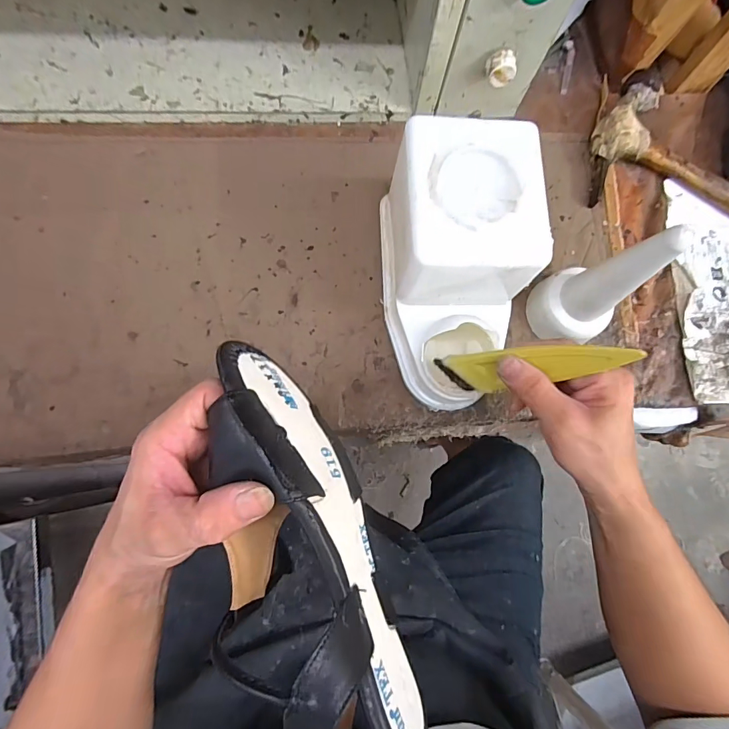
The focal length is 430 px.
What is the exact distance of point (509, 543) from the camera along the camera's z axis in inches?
20.69

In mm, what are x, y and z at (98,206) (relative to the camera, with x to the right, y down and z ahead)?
(-232, -137, 397)

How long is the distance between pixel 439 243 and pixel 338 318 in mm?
134

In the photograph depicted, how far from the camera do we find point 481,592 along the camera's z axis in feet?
1.632

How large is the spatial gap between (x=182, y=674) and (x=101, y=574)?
0.257m

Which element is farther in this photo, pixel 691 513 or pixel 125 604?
pixel 691 513

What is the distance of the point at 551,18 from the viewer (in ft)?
1.148

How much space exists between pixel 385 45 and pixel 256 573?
0.491m

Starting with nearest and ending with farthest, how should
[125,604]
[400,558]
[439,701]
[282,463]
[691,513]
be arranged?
[282,463], [125,604], [439,701], [400,558], [691,513]

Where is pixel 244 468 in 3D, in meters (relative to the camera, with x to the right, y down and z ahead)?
(-0.058, 0.052, 0.210)

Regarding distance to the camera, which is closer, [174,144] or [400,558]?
[174,144]

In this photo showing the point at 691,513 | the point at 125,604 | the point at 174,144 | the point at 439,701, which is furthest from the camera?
the point at 691,513

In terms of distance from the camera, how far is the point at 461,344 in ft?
1.228

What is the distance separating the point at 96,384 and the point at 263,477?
240 mm

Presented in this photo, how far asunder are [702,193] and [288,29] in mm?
447

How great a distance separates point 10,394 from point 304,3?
455 mm

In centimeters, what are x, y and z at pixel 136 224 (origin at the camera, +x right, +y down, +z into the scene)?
(-20.1, -12.2, 39.7)

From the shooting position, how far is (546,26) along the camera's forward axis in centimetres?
35.6

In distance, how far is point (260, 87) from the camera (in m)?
0.426

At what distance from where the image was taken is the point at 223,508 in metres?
0.196

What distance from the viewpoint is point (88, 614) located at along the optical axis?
0.794ft

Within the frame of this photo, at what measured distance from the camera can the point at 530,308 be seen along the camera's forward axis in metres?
0.404

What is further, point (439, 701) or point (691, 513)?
point (691, 513)
